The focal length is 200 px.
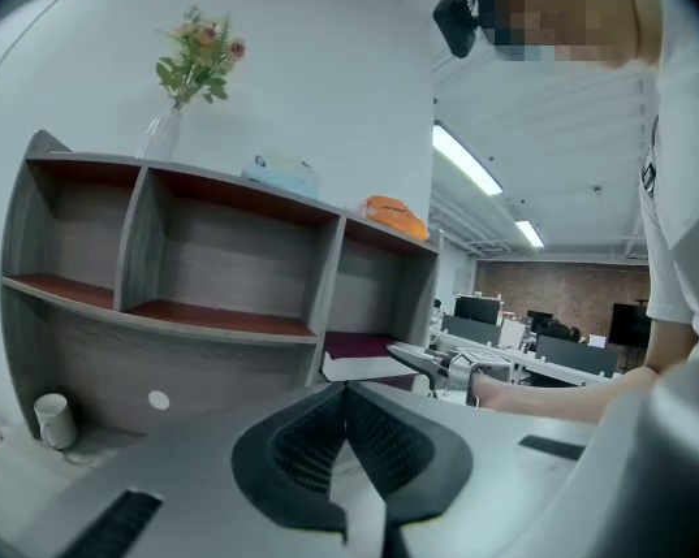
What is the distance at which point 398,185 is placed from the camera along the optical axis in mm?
547

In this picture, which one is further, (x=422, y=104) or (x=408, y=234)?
(x=422, y=104)

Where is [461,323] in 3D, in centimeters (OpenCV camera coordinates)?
(146.4, 57.8, 233.9)

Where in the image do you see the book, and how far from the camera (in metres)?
[366, 362], 0.324 metres

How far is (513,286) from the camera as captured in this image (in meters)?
4.135

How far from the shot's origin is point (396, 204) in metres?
0.421

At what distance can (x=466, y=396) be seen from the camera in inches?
7.74

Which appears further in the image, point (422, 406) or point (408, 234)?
point (408, 234)

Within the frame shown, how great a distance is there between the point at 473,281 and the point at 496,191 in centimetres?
383.9

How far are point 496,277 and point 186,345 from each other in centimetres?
597.8

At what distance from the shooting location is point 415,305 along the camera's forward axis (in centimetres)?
47.5

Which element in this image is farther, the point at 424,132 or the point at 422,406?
the point at 424,132

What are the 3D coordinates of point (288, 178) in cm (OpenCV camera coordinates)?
(-9.9, -16.4, 29.2)

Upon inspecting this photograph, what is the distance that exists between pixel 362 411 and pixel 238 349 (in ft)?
1.238

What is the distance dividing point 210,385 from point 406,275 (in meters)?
0.543

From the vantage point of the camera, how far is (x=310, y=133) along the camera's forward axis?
0.412m

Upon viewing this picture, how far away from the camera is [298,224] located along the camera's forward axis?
400mm

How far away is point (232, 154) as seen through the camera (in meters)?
0.337
